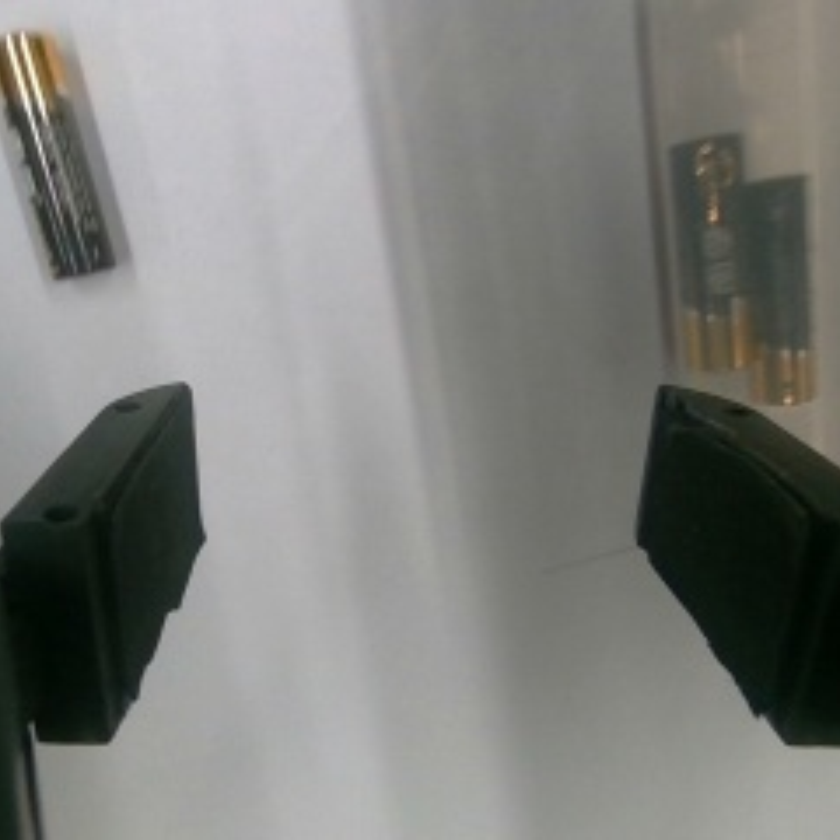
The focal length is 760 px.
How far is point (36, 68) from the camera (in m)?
0.154
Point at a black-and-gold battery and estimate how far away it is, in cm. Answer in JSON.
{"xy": [22, 50], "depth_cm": 15.2}
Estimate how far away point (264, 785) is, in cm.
21.5
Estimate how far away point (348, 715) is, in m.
0.213
